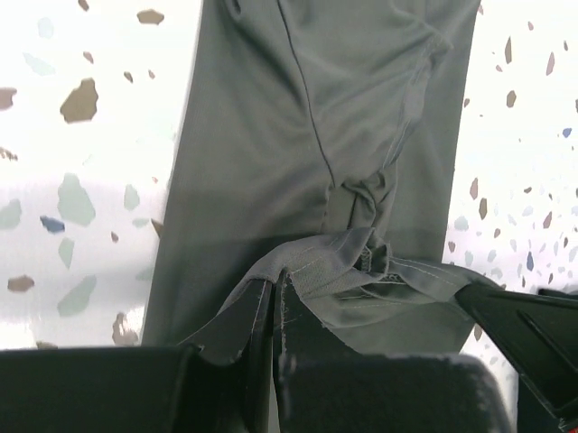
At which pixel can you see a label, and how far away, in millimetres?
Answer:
I can't tell, because I don't see any label.
